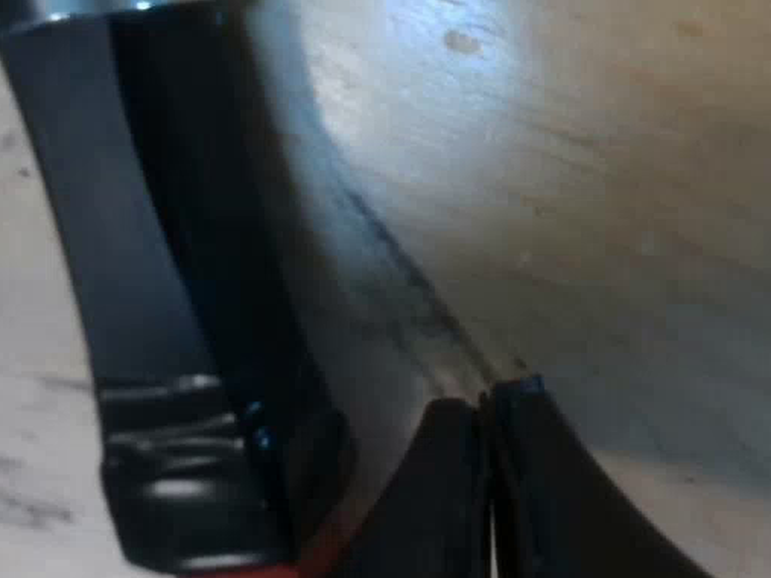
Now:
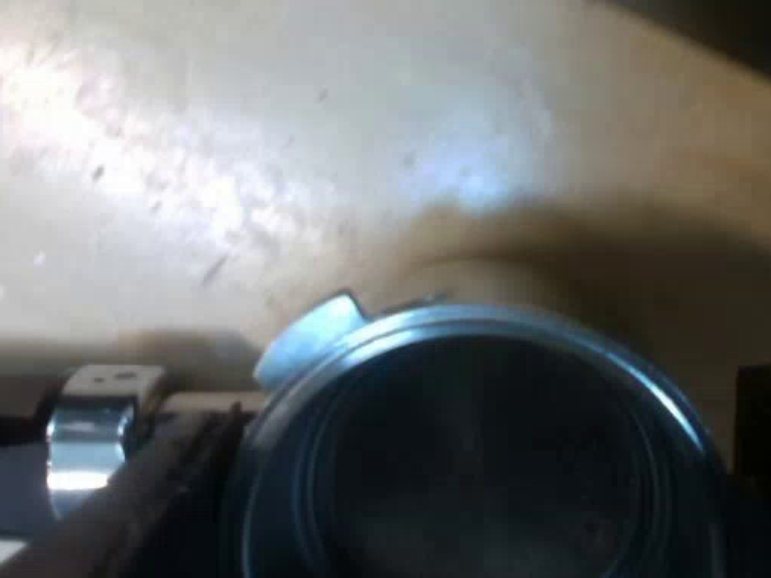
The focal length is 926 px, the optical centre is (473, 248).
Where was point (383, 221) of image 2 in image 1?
out of view
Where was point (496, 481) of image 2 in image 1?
out of view
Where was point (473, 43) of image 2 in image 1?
out of view
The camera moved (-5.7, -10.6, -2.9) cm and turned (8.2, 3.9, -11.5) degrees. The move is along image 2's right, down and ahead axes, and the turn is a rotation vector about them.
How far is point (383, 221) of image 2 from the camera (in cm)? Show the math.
Same point in image 1: out of view, so can't triangulate
Estimated depth ≈ 13.5 cm
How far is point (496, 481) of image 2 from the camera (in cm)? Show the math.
Same point in image 1: out of view, so can't triangulate
Estimated depth ≈ 12.9 cm
